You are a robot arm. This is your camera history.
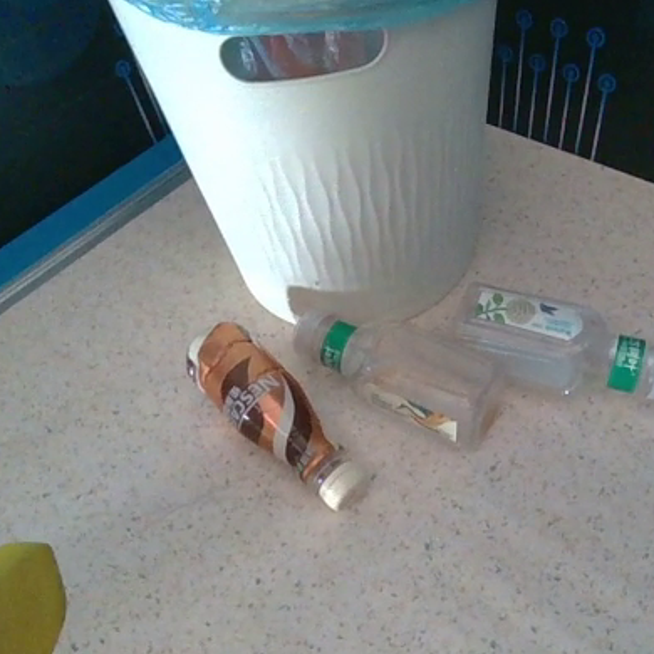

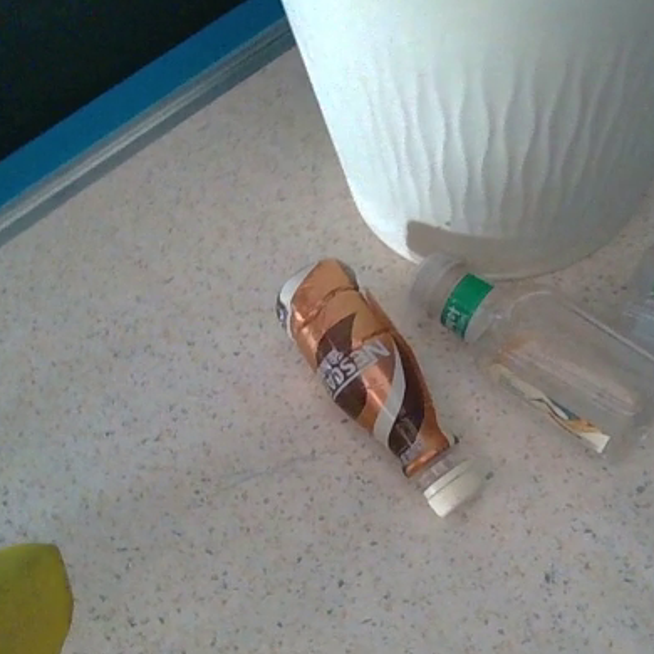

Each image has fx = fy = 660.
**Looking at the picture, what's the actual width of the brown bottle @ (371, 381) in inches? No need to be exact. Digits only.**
2

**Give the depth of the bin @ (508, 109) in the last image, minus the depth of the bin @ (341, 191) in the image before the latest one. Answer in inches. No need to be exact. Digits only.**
-5

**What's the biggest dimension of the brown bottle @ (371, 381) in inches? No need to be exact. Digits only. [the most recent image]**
6

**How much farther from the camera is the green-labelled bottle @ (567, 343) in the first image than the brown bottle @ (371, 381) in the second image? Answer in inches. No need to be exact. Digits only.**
4

